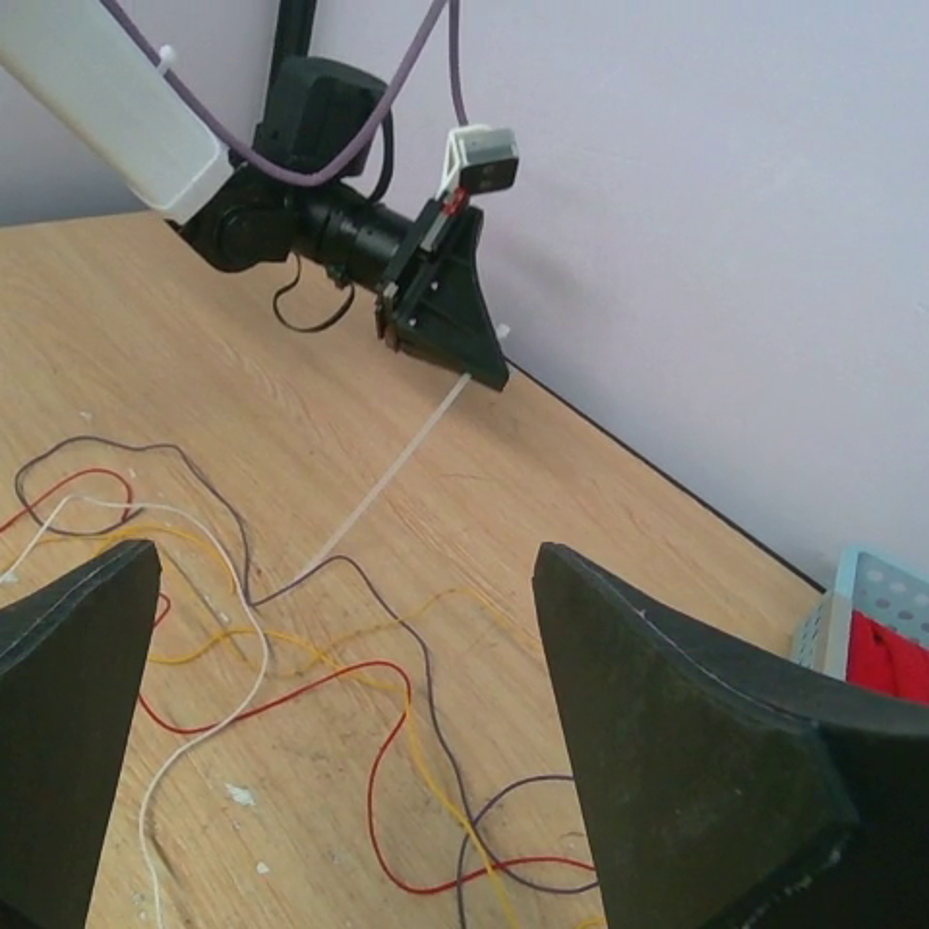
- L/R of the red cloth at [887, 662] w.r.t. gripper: Right
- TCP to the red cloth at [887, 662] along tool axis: 12 centimetres
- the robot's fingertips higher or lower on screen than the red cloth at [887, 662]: Higher
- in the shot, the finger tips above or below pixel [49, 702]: Above
